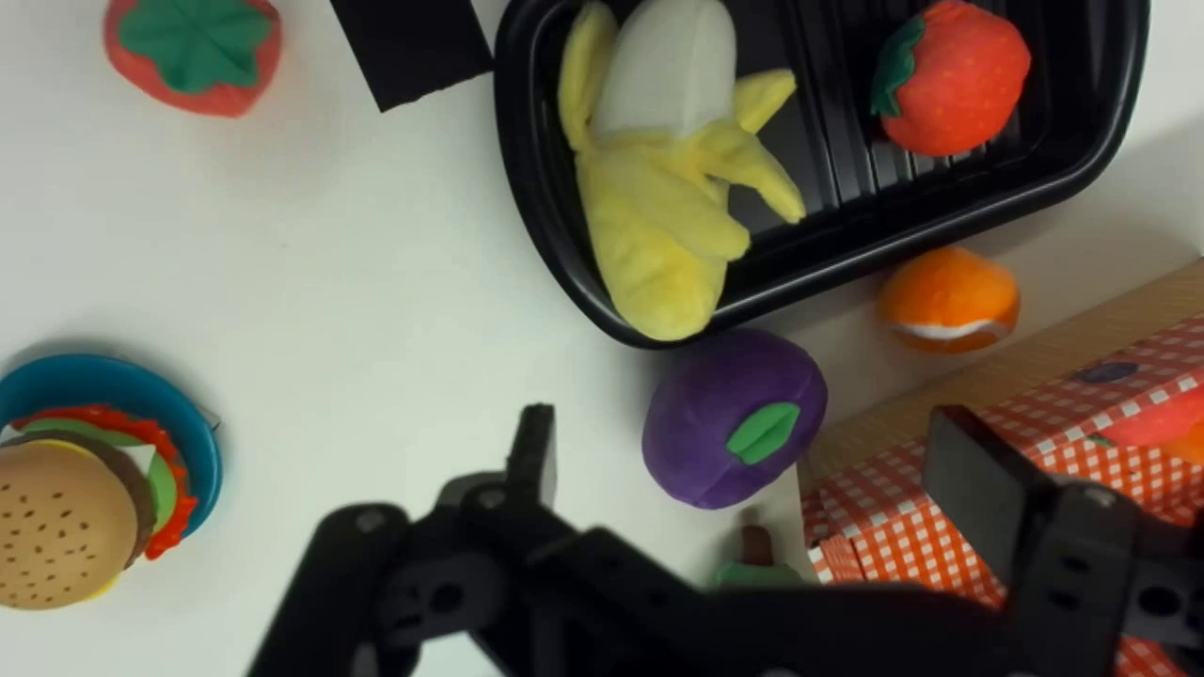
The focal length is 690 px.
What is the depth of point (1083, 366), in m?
0.290
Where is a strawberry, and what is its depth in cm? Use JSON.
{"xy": [955, 59], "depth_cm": 24.9}
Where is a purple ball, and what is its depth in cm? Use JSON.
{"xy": [750, 374], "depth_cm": 27.3}
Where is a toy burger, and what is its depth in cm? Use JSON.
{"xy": [110, 466], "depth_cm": 27.1}
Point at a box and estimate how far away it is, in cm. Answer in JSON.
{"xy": [1155, 369], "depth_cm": 25.5}
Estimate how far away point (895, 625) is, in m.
0.089
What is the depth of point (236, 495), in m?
0.326
